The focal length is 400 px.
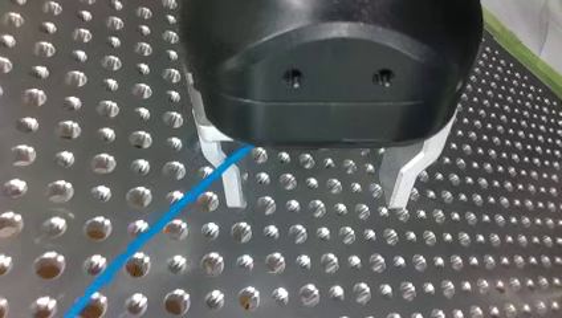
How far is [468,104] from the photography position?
1.088ft

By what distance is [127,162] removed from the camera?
170mm

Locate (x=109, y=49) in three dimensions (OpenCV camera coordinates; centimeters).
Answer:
(-8.5, -5.9, 19.6)

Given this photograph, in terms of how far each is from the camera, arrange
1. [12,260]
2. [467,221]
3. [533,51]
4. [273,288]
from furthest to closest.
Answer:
[533,51] → [467,221] → [273,288] → [12,260]

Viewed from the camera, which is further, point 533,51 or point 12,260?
point 533,51

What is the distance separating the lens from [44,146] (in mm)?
157

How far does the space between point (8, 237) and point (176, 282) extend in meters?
0.058

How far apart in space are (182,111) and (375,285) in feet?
0.410

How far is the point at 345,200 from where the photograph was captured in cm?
21.2

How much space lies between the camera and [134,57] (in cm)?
20.0

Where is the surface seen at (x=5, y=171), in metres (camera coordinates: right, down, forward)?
(-0.101, 0.000, 0.146)

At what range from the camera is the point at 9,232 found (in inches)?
5.42

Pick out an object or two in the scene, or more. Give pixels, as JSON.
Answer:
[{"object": "blue cable", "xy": [151, 229]}]

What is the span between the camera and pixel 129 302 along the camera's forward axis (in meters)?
0.142

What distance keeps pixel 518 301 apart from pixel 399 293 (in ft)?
0.288

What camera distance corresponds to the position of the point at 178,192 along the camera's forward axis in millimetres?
172

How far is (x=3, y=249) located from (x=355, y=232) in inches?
5.78

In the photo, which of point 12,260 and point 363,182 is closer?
point 12,260
